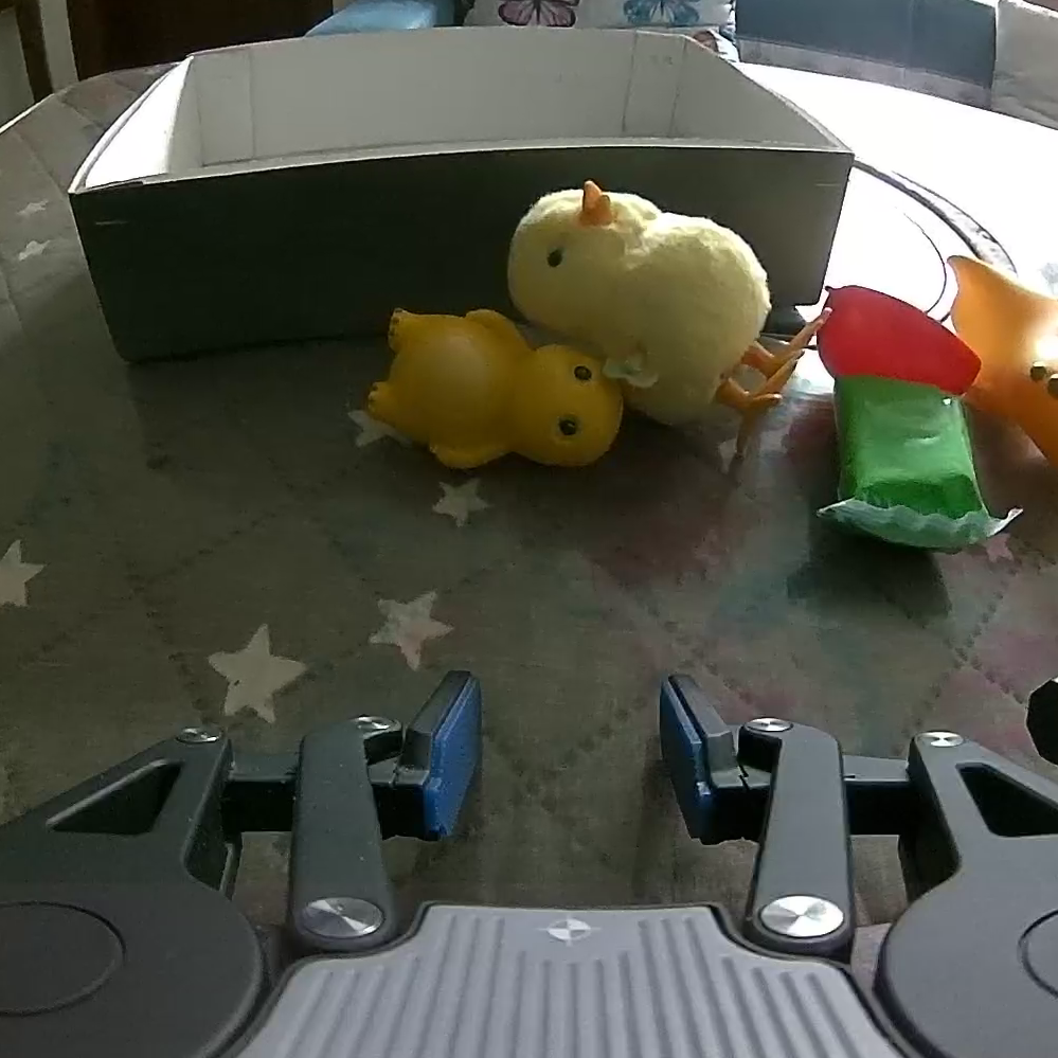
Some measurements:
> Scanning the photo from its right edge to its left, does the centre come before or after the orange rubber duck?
after
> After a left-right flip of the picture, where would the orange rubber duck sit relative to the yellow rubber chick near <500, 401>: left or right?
left
